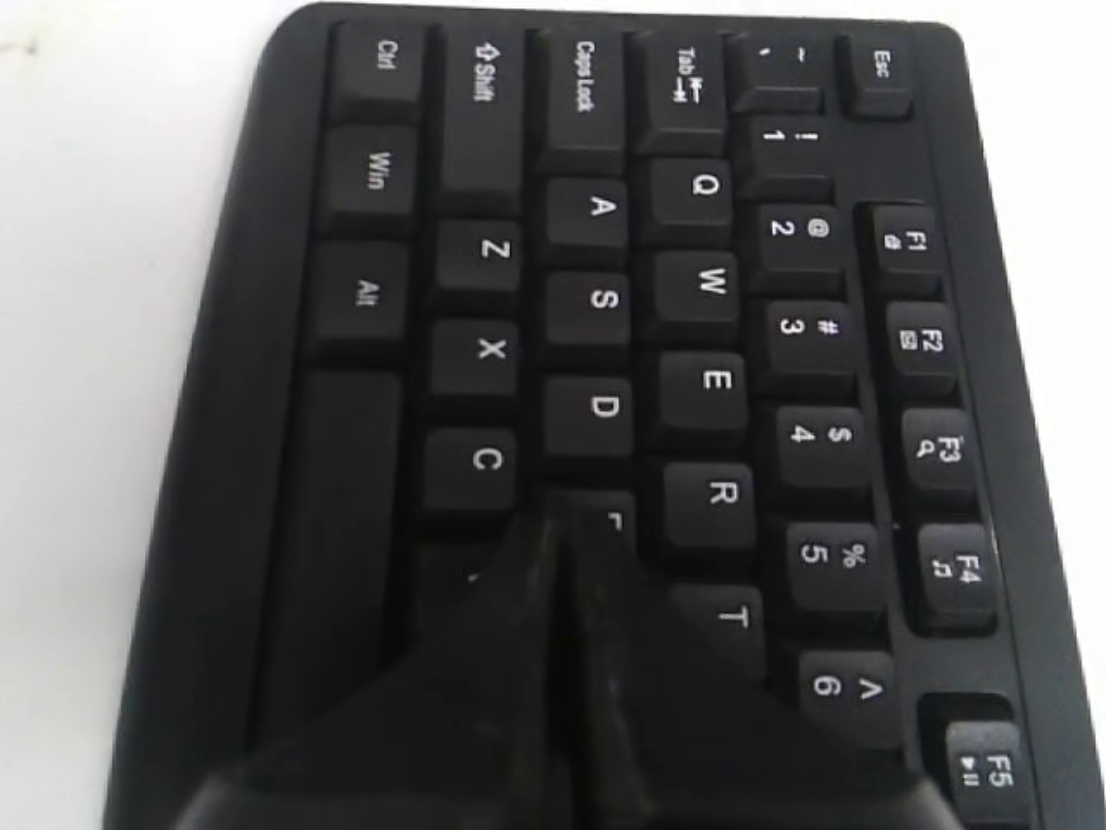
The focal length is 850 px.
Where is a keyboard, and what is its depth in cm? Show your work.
Position in the image: (605, 312)
Endpoints: (178, 417), (1032, 417)
Apparent span = 1032 - 178 = 854 px
Physical span ≈ 14.4 cm
Distance from the camera = focal length * physical span / apparent span = 850 * 14.4 / 854 = 14.3 cm
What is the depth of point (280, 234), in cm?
15.2
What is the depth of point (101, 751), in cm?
13.5
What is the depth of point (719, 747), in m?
0.060
